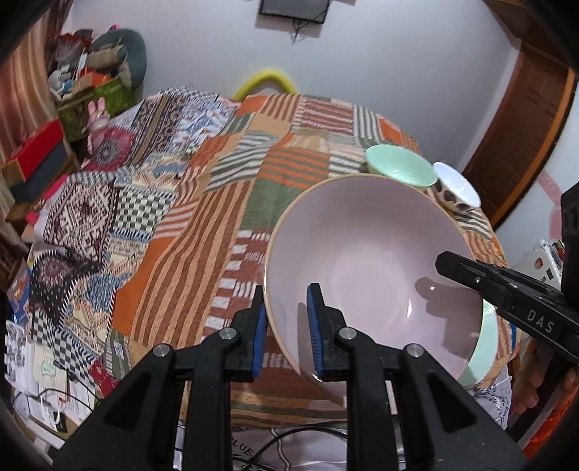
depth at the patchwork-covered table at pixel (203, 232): 11.9 in
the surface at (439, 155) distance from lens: 69.4 in
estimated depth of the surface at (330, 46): 40.6 in
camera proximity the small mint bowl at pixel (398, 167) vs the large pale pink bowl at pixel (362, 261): the large pale pink bowl
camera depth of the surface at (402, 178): 15.2 in
